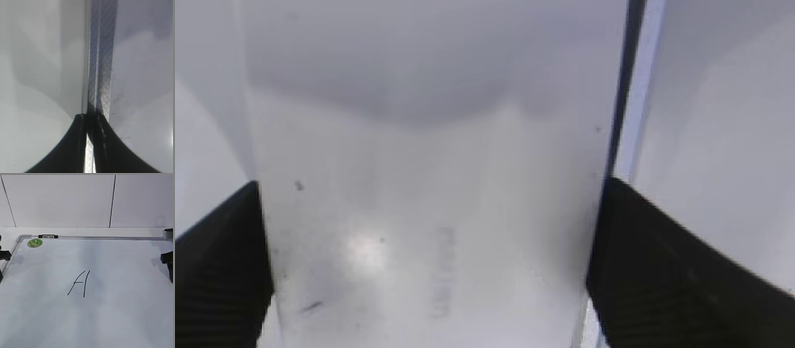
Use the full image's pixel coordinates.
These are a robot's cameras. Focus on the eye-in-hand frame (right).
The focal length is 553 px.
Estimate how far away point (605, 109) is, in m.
0.10
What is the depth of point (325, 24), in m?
0.09
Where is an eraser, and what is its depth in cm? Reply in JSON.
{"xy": [428, 73], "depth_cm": 9.4}
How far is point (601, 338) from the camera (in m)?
0.19
